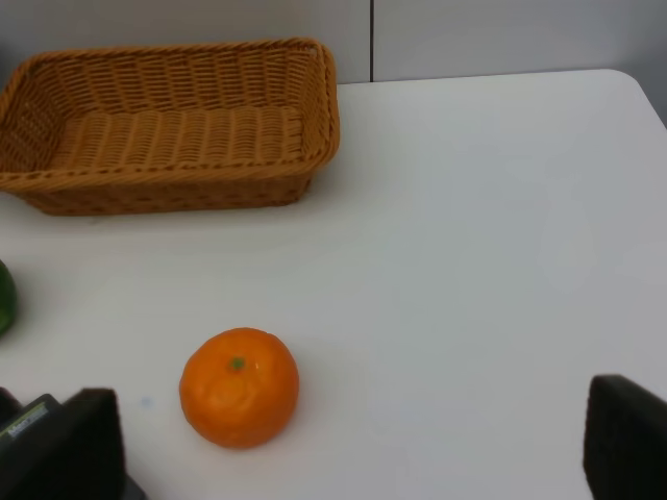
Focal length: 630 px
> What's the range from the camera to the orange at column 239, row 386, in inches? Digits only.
14.6
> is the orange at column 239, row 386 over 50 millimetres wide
yes
